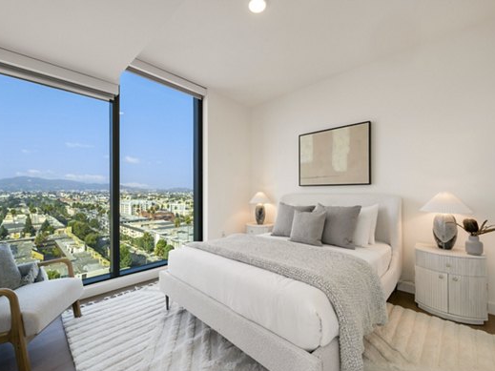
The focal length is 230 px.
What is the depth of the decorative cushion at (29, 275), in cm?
204.1
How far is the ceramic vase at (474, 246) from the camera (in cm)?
215.4
